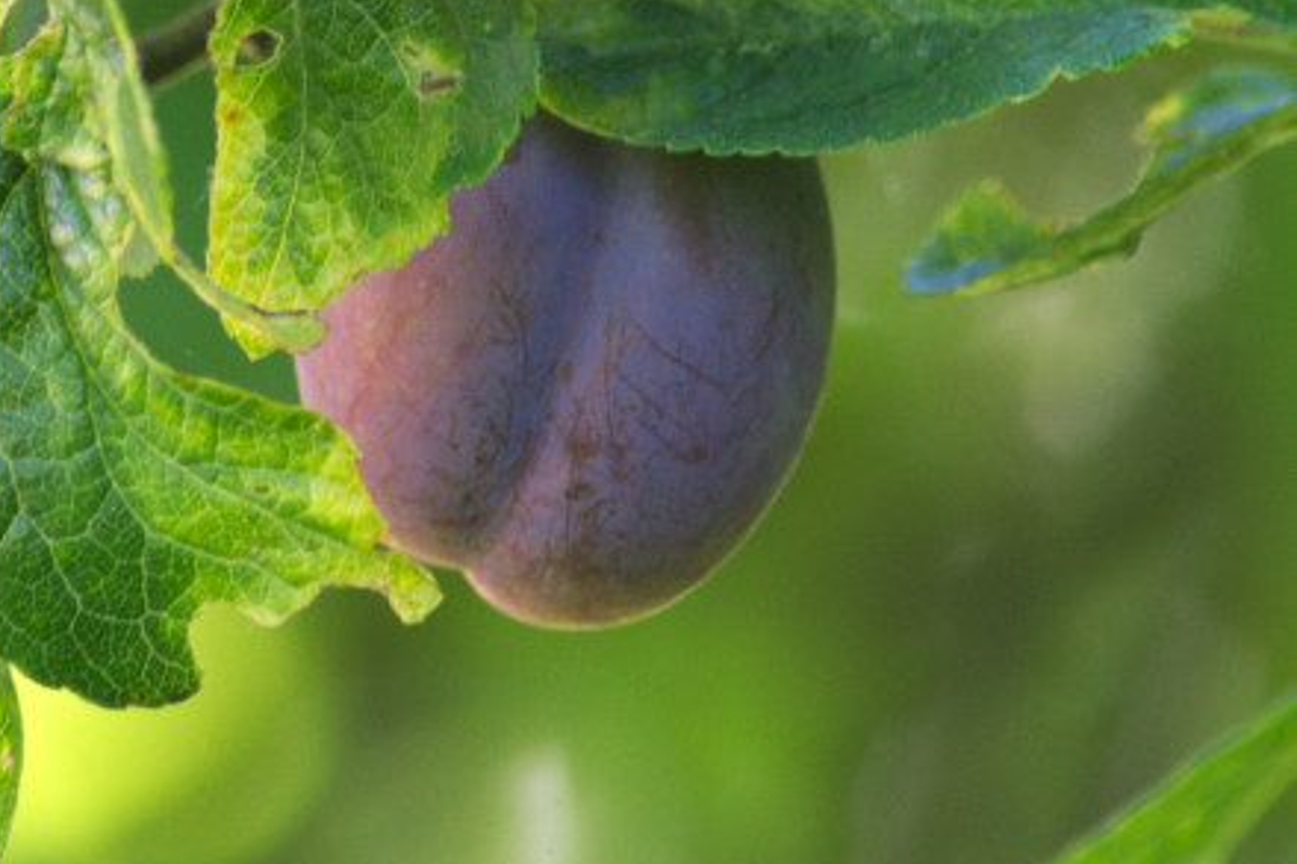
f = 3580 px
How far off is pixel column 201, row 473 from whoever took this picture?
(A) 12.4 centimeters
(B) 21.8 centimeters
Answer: (B) 21.8 centimeters
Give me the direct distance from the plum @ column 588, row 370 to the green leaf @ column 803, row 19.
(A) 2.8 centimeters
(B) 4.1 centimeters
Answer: (A) 2.8 centimeters
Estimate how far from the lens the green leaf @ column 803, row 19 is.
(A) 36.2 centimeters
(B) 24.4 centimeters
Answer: (B) 24.4 centimeters
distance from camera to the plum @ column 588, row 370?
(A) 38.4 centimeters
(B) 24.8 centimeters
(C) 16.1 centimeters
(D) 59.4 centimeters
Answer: (B) 24.8 centimeters
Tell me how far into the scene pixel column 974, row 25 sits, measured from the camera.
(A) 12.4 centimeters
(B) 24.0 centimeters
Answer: (B) 24.0 centimeters
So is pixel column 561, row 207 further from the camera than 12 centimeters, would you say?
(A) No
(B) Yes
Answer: (B) Yes
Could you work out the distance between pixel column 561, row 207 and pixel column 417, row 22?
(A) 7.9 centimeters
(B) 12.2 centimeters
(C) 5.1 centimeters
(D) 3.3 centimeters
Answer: (D) 3.3 centimeters
